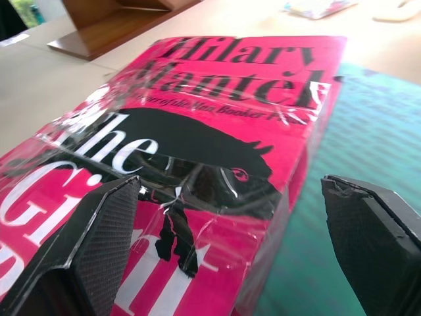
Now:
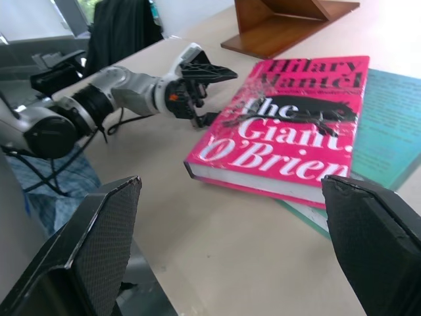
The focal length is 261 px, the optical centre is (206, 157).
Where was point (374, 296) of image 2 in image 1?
on the gripper
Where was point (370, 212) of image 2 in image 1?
on the gripper
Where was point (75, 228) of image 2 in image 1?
on the gripper
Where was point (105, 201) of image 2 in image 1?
on the gripper
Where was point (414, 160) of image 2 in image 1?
hidden
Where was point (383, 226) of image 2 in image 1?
on the gripper
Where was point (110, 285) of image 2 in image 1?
on the gripper
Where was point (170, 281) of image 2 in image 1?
out of view
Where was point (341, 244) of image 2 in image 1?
on the gripper
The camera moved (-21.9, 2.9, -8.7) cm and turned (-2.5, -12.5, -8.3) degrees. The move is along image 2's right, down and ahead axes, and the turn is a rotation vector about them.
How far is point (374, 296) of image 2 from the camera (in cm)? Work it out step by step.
Match in image 1: it moves with the camera, so can't triangulate
Estimated depth ~ 6.8 cm
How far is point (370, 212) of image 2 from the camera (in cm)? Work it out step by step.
Match in image 1: it moves with the camera, so can't triangulate
Estimated depth ~ 7.0 cm
